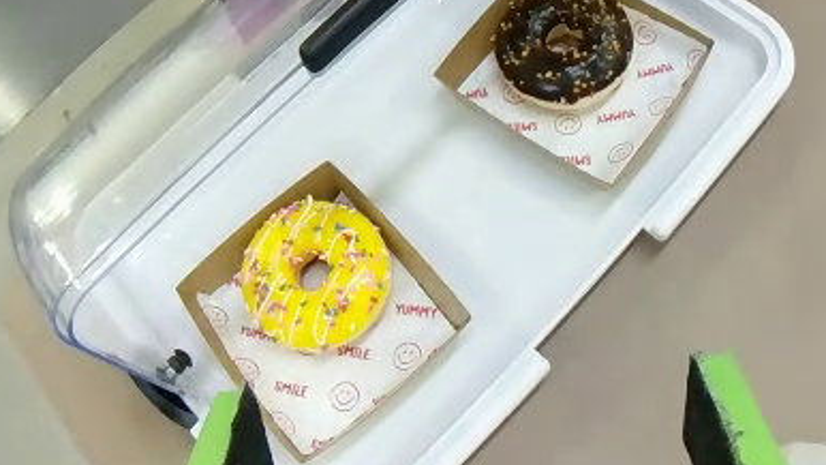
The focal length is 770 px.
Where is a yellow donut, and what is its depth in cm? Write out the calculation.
Location: (309, 232)
Edges: (283, 208), (349, 341)
Apparent size = √((349 - 283)² + (341 - 208)²) = 148 px
True size ≈ 9.2 cm
Depth = focal length · true size / apparent size = 770 · 9.2 / 148 = 47.9 cm
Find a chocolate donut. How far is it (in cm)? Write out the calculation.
Location: (566, 39)
Edges: (500, 23), (628, 66)
Apparent size = √((628 - 500)² + (66 - 23)²) = 135 px
True size ≈ 9.2 cm
Depth = focal length · true size / apparent size = 770 · 9.2 / 135 = 52.5 cm
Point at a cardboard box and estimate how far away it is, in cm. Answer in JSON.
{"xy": [647, 121], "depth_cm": 50.6}
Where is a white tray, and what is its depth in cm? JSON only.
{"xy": [518, 232], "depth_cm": 48.5}
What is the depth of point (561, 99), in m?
0.498
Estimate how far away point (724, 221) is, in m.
0.474
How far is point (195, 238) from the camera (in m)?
0.513
